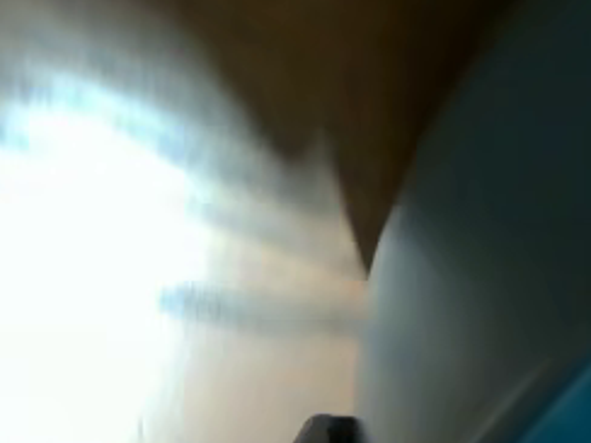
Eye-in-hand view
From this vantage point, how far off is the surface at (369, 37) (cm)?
It's 9.9 cm away.
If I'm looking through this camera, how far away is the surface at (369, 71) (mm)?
Depth: 102 mm.
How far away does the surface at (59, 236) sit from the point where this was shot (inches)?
Estimated at 4.2 in.
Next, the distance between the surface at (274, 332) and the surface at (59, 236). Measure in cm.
Just about 3.8 cm.
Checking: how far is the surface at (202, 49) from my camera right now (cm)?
9.5 cm or so.
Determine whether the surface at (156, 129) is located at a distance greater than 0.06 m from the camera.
Yes
